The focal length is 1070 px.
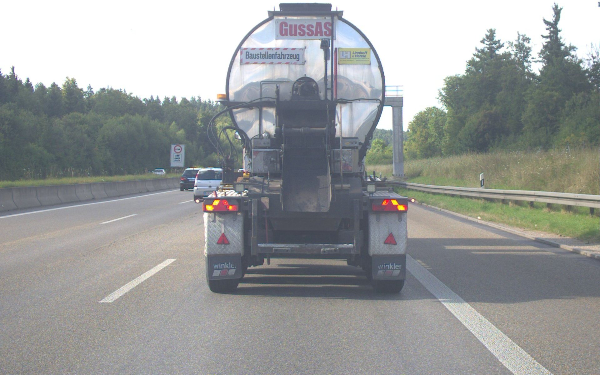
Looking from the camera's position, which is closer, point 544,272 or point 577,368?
point 577,368

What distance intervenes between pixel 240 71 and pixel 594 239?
12.5m

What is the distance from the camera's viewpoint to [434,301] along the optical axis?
40.3 ft

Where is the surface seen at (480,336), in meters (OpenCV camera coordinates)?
(1.66, 1.38, 9.75)

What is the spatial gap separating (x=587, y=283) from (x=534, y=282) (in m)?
0.72

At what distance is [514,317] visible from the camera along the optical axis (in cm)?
1121

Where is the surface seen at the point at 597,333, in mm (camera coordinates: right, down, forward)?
(2831, 1405, 10123)

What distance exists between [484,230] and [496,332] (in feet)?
54.9

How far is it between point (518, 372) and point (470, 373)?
36cm

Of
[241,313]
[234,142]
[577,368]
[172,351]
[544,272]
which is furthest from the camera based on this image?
[544,272]

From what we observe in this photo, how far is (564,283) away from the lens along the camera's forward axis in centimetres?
1449

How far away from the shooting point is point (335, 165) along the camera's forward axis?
509 inches

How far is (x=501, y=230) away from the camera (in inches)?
1069

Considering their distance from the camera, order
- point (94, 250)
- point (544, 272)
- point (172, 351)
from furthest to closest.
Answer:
1. point (94, 250)
2. point (544, 272)
3. point (172, 351)

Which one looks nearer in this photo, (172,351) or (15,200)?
(172,351)

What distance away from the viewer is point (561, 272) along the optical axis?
16085 millimetres

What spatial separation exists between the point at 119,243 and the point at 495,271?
8537 mm

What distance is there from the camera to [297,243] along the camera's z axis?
14.3 meters

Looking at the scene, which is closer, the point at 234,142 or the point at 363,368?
the point at 363,368

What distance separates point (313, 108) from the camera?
1303 cm

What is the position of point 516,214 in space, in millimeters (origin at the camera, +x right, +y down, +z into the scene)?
(6461, 895, 31623)

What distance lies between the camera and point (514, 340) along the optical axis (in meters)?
9.69

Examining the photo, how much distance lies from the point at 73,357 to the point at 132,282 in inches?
227
